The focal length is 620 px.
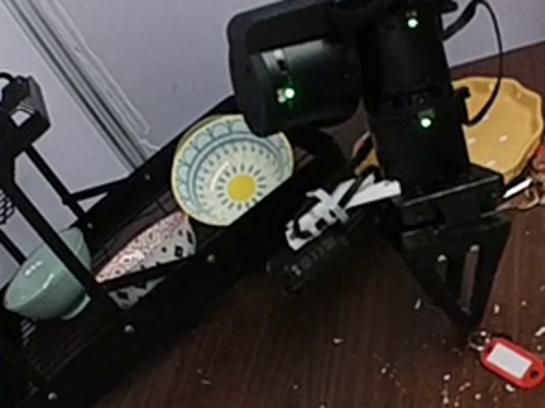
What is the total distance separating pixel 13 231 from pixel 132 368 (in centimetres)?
32.2

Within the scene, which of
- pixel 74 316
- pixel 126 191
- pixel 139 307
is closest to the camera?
pixel 139 307

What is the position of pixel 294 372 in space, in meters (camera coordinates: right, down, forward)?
(0.016, 0.130, 0.470)

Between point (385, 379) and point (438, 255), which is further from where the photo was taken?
point (385, 379)

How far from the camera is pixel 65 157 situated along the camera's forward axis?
904 millimetres

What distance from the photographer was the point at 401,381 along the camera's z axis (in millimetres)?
410

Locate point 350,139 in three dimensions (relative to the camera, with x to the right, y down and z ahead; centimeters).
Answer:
(8.6, -7.3, 69.2)

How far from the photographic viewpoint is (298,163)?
2.085ft

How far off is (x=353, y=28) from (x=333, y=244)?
0.413 feet

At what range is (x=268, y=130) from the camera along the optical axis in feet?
1.092

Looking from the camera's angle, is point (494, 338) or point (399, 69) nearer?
point (399, 69)

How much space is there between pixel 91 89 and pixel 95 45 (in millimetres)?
73

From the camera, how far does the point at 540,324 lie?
383 millimetres

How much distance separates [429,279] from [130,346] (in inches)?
11.34

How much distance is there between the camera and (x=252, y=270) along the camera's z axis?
55.9 centimetres

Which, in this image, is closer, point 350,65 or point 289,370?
point 350,65

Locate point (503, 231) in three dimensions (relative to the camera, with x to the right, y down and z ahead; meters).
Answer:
(0.135, 0.015, 0.347)

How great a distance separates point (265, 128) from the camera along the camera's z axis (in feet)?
1.093

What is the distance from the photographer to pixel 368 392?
0.417 meters

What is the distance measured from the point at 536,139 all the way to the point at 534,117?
0.035 meters

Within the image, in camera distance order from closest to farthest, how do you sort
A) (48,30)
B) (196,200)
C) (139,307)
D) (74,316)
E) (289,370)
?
(289,370) < (139,307) < (196,200) < (74,316) < (48,30)

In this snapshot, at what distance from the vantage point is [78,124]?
938 millimetres

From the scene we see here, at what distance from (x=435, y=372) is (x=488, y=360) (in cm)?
3.9
